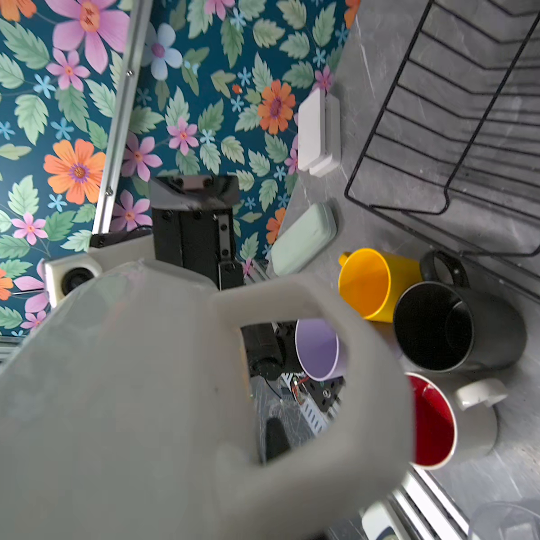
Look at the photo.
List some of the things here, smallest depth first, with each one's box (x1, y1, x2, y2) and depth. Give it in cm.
- black mug: [394, 251, 526, 372]; 35.1 cm
- yellow mug: [338, 248, 423, 323]; 40.6 cm
- white plastic box: [298, 88, 341, 176]; 56.1 cm
- light green case: [271, 203, 337, 275]; 58.8 cm

